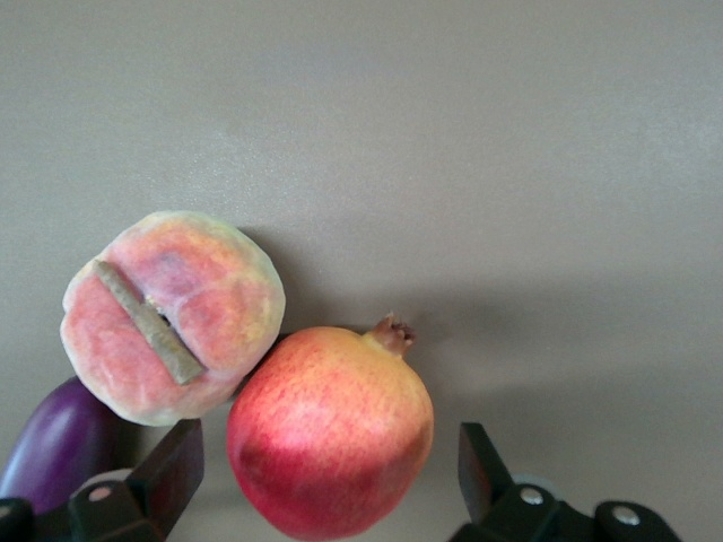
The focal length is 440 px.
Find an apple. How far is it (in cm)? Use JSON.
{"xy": [330, 429], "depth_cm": 14.3}
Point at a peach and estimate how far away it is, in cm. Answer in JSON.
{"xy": [171, 317], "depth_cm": 12.9}
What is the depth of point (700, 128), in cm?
19.7
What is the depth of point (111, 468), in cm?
19.1
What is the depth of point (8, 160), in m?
0.198
